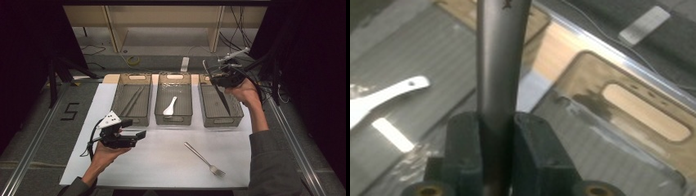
Input: Report the point-to-point distance between the spot at pixel (488, 71) and the spot at pixel (412, 143). [centimetres] Number only.
Output: 24.8
Input: Is it the case that the spot at pixel (488, 71) is closer to the camera than the spot at pixel (412, 143)? Yes or no?
Output: Yes.
Input: what depth is the slim steel knife located at (502, 48) at
[centimetres] Number only.
Output: 8.7
Input: So how far away from us is the spot at pixel (667, 123) in this picture? [centimetres] Number only.
Output: 32.1
Input: Which is at a greater distance from the camera, the spot at pixel (638, 98) or the spot at pixel (471, 45)?
Output: spot at pixel (471, 45)
Input: Please estimate how far the spot at pixel (589, 92) lies from the slim steel knife located at (502, 48). [centimetres] Number only.
Output: 27.1
Input: Is the spot at pixel (589, 92) less than 20 cm out from the lens? Yes or no?
Output: No.
